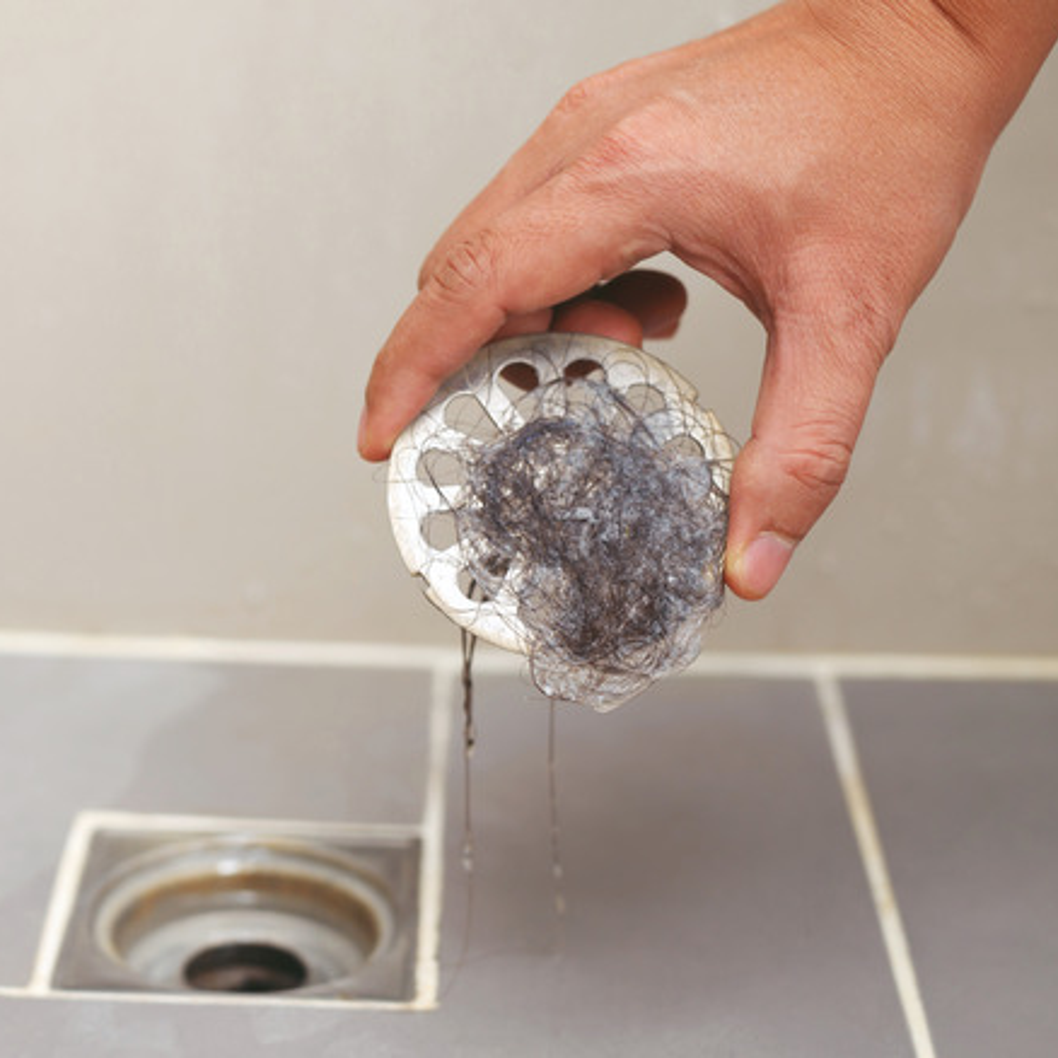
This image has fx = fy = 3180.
Question: Tell me if the clump of wet hair seen at (597, 542) is wider than 0.89 inches. Reply YES or NO.
Answer: YES

Question: Could you estimate how far the clump of wet hair seen at (597, 542) is from the camera?
Answer: 26.3 inches

